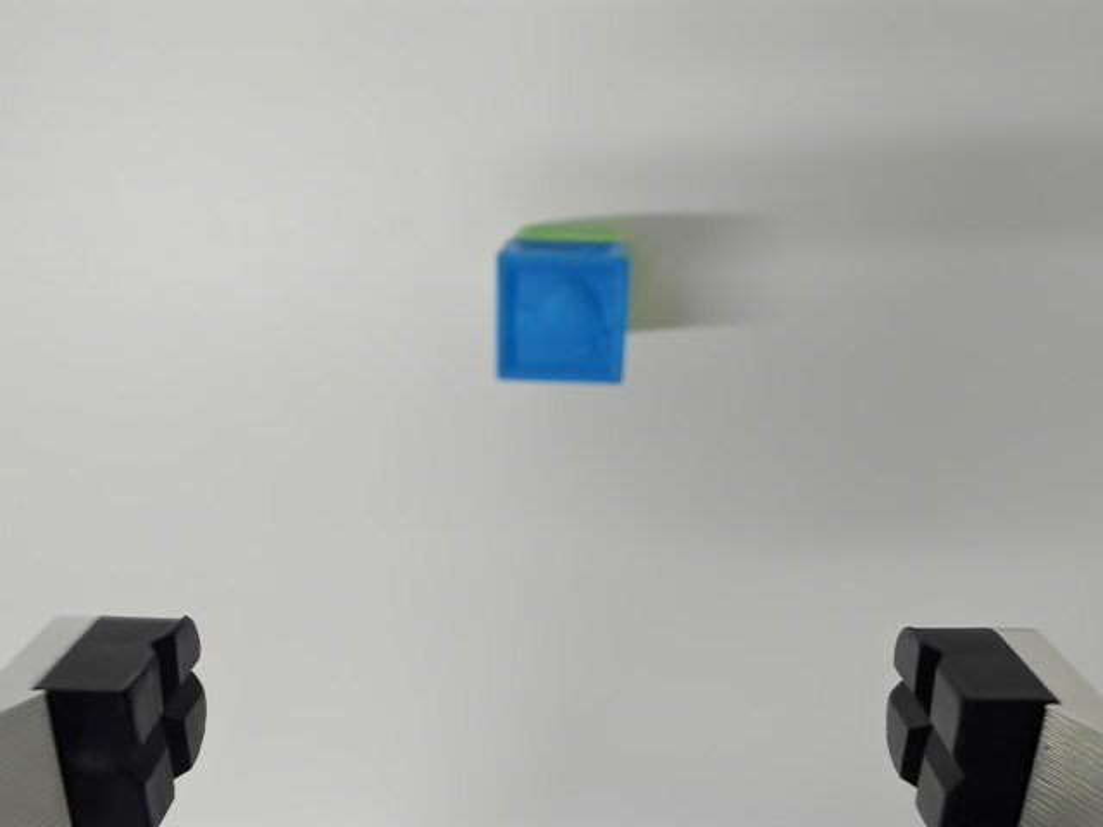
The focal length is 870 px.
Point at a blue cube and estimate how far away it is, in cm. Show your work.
Position in the image: (560, 288)
Opposite edges: (498, 308), (626, 312)
Size in pixels = sqrt((626 - 498)^2 + (312 - 308)^2) = 128 px
True size ≈ 5.2 cm
Depth = focal length * true size / size in pixels = 870 * 5.2 / 128 = 35.3 cm
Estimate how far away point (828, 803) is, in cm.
54.4
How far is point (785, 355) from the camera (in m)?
0.464
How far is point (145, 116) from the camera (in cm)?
43.5
